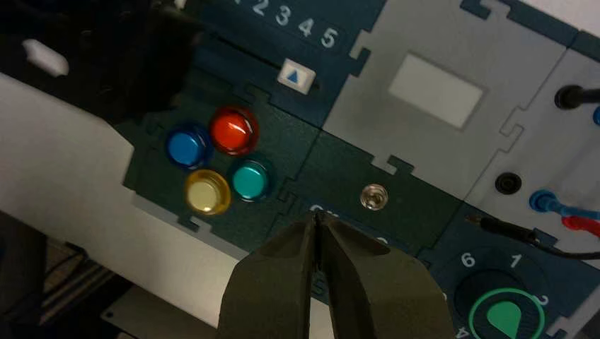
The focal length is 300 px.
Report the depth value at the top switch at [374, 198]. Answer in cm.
Maybe 19.7 cm.

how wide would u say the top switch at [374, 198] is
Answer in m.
I'd estimate 0.018 m.

